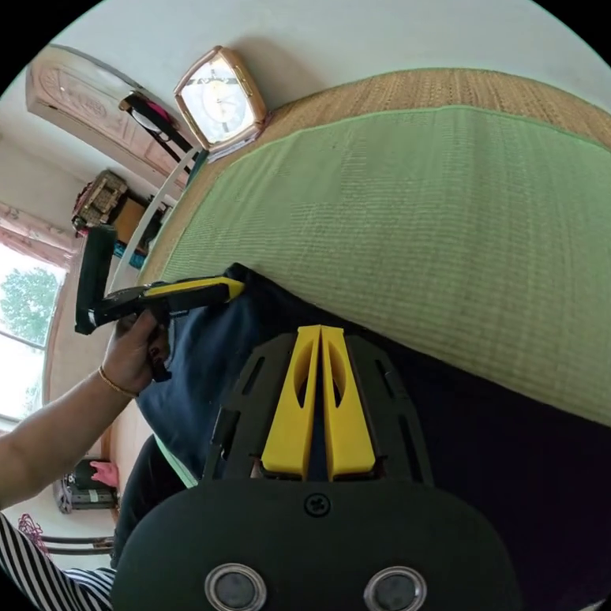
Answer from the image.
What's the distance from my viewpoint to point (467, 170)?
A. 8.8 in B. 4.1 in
A. 8.8 in
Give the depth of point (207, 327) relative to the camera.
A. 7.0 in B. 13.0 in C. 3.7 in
B. 13.0 in
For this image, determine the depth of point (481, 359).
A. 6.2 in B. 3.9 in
A. 6.2 in
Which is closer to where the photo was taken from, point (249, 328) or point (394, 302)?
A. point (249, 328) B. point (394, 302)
B. point (394, 302)
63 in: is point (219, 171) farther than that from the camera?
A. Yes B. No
B. No
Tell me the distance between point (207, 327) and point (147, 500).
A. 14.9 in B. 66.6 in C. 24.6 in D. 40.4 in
A. 14.9 in
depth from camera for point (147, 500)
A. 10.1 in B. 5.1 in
A. 10.1 in
